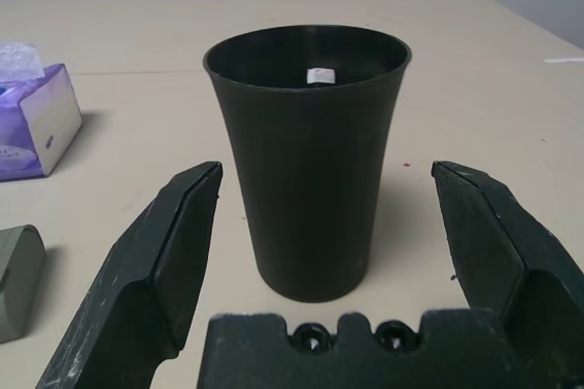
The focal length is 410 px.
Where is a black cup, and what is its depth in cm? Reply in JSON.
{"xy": [310, 165], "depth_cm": 14.8}
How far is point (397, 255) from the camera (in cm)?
22.3
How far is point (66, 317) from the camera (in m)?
0.20
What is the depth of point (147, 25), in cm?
73.6
